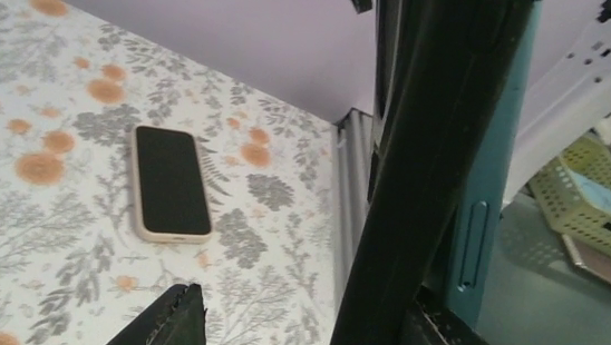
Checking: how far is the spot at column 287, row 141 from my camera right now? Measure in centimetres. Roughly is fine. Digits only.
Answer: 66
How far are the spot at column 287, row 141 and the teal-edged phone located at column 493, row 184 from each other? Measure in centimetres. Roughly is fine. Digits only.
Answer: 59
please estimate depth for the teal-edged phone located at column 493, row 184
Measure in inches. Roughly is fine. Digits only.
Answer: 3
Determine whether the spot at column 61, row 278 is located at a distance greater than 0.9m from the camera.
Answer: No.
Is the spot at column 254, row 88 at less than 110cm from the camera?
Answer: Yes.
